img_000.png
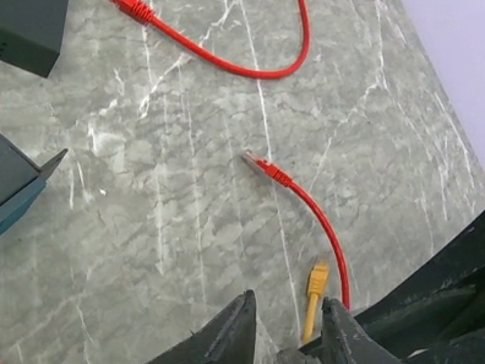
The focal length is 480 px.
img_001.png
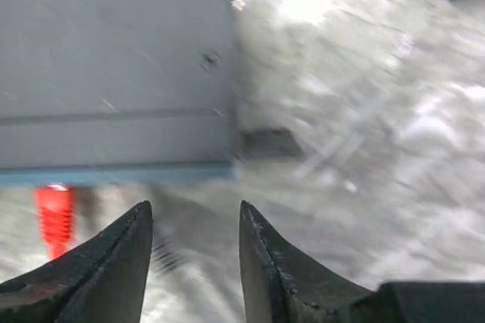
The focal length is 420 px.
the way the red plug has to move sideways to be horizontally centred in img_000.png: right.
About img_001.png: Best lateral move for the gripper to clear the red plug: right.
